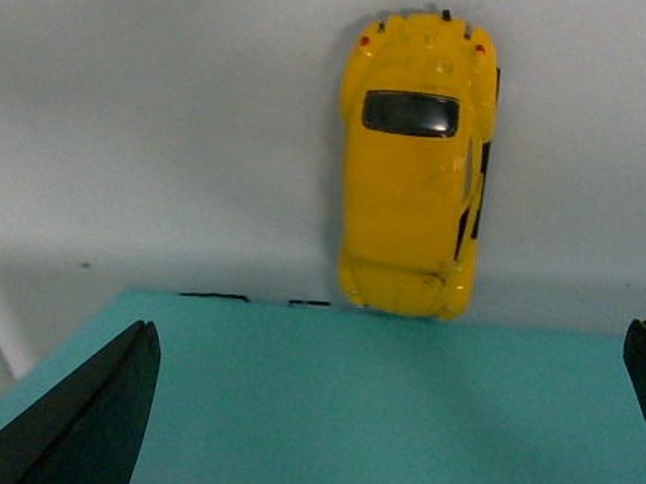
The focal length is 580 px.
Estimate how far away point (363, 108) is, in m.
0.165
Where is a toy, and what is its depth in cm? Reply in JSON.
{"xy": [419, 158], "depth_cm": 15.9}
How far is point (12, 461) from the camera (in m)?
0.067
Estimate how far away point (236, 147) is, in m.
0.221
